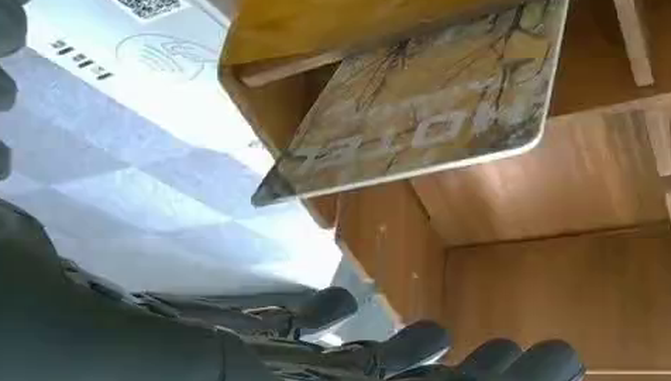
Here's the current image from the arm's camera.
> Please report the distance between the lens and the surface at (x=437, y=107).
Around 0.107 metres
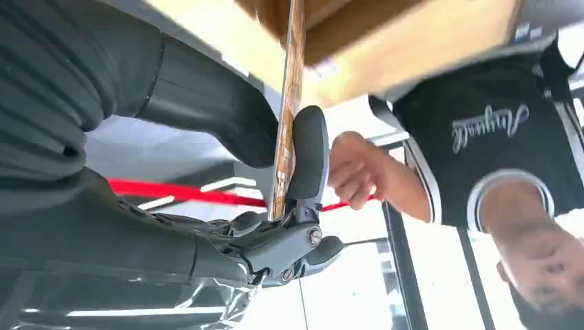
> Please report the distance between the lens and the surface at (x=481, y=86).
Around 0.779 metres
